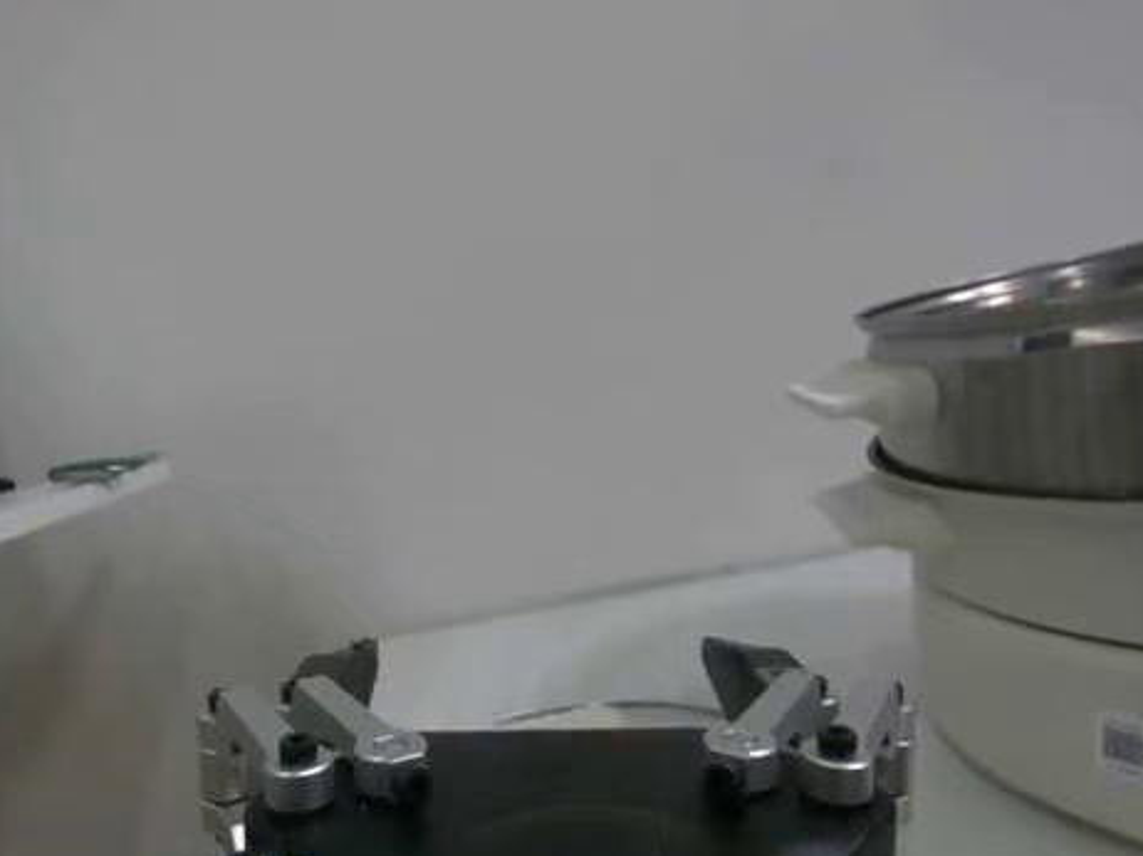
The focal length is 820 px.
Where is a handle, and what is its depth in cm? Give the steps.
Pixel: (884, 394)
Endpoints: (790, 394), (936, 394)
Size in pixels = 936 - 790 = 146 px
Physical size: about 6.6 cm
Distance = focal length * physical size / size in pixels = 820 * 6.6 / 146 = 37.1 cm
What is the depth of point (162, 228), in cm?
73.3
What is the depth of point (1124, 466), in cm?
27.8
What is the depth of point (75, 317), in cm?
75.7
